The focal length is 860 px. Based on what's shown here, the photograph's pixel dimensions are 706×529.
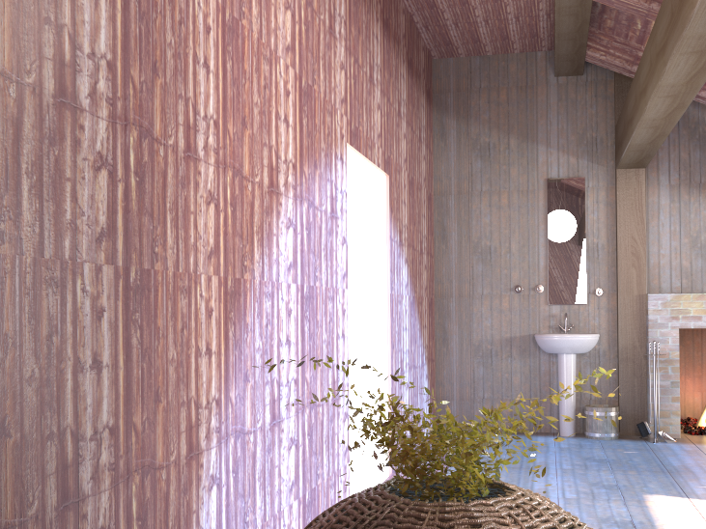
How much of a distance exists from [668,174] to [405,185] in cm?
272

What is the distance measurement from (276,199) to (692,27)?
82.3 inches

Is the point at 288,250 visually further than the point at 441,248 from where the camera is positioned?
No

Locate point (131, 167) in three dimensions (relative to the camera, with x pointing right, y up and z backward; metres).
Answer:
(-0.64, 0.28, -2.49)

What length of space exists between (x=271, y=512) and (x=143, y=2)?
2.09 metres

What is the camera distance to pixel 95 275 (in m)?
2.27

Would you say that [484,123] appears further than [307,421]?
Yes

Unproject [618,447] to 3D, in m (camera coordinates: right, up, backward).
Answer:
(2.23, -1.54, -7.10)

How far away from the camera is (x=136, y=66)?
2.54m

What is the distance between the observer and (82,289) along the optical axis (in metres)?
2.21

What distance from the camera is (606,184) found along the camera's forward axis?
804cm

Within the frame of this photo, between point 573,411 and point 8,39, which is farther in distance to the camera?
point 573,411

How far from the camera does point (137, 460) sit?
2462mm

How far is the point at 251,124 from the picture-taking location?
3.47m

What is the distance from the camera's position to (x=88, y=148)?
2261mm

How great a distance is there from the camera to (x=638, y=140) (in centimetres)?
661

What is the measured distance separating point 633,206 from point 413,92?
7.61 ft

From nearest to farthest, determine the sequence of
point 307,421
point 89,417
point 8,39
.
point 8,39 → point 89,417 → point 307,421

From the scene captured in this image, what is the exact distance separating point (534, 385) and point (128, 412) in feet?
20.3

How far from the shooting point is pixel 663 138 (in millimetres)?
6526

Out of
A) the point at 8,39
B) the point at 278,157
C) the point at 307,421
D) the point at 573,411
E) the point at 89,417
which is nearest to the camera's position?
the point at 8,39

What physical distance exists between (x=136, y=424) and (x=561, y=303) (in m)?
6.15

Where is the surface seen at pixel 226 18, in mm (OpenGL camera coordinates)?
(-470, 913, -3241)
